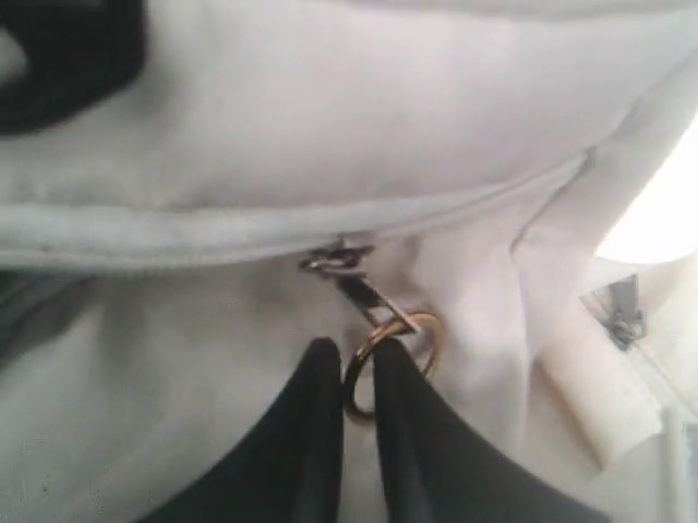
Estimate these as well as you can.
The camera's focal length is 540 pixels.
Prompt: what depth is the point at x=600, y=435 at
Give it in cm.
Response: 19 centimetres

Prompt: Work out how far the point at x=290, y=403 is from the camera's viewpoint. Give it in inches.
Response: 4 inches

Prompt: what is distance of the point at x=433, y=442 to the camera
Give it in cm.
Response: 8 centimetres

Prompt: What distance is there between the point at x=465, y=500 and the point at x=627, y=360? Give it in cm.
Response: 16 centimetres

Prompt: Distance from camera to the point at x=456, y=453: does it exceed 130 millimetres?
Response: no

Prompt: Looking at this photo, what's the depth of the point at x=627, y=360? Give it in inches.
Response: 8 inches

